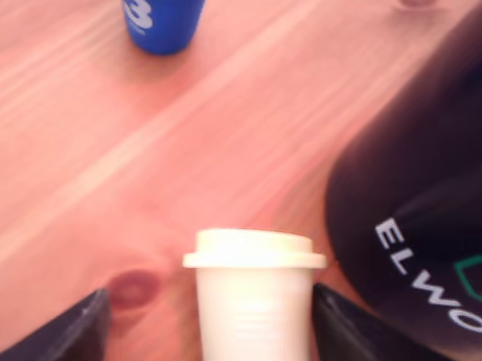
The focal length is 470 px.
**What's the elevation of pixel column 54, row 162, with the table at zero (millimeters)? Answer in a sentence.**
It's 0 millimetres up.

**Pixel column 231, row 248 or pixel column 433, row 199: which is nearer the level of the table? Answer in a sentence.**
It's pixel column 231, row 248.

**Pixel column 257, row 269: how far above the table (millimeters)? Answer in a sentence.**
It's 33 millimetres up.

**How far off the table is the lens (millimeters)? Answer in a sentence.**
The camera is at 141 millimetres.

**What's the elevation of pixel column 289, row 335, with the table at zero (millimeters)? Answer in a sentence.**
It's 26 millimetres up.

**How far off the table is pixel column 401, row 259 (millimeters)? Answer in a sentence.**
Its height is 33 millimetres.

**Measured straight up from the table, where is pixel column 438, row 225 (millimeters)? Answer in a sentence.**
It's 51 millimetres up.

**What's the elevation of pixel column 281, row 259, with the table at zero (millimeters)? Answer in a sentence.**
It's 36 millimetres up.

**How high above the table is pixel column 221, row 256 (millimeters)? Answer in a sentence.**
Its height is 32 millimetres.

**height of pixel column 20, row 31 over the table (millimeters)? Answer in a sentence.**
Its height is 0 millimetres.

